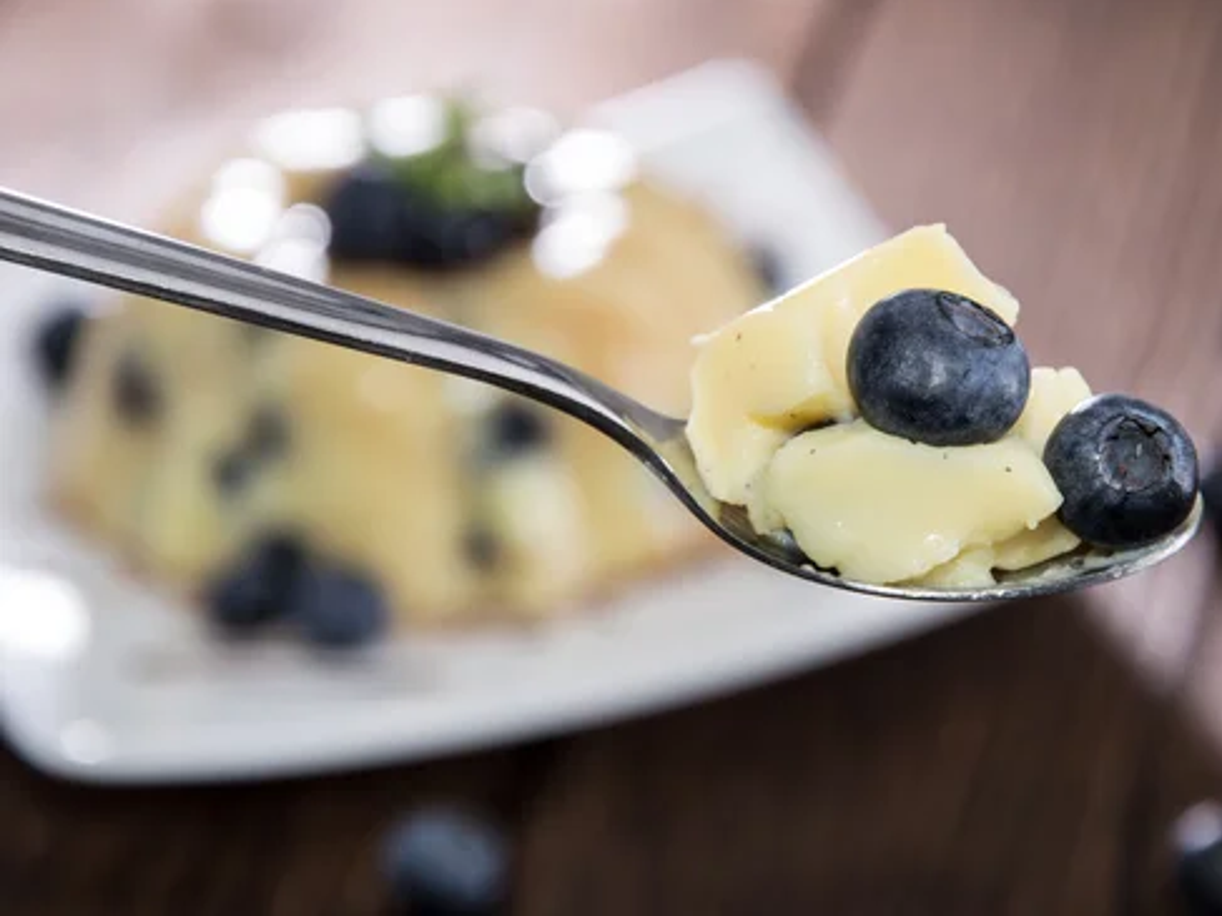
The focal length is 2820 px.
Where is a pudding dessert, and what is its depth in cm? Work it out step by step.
Position in the image: (390, 435)
Endpoints: (63, 505), (741, 249)
Span in the image = √((741 − 63)² + (505 − 249)²) = 725 px
True span ≈ 9.0 cm
Distance = focal length × true span ÷ span in the image = 2820 × 9.0 ÷ 725 = 35.0 cm
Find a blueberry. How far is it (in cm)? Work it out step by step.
Position in the image: (937, 370)
Endpoints: (851, 342), (1027, 397)
Span in the image = √((1027 − 851)² + (397 − 342)²) = 184 px
True span ≈ 1.5 cm
Distance = focal length × true span ÷ span in the image = 2820 × 1.5 ÷ 184 = 23.0 cm
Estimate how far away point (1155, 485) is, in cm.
22.8
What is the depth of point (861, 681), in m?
0.34
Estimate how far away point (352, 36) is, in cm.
44.7
